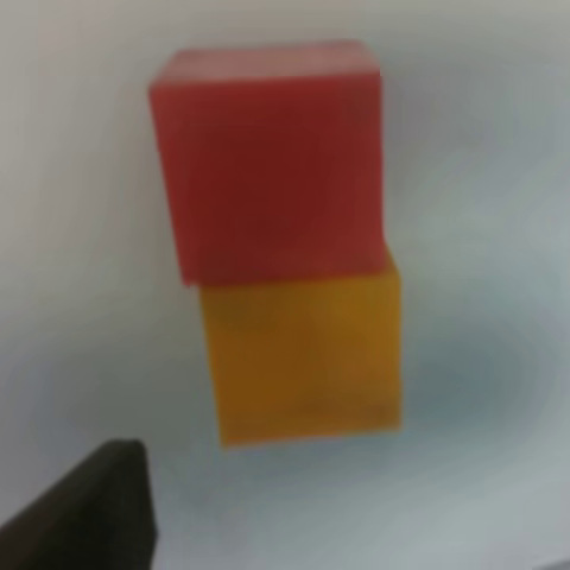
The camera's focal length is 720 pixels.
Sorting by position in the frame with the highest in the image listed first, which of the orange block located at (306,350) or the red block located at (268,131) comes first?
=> the red block
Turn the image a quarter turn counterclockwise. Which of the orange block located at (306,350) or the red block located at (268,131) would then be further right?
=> the orange block
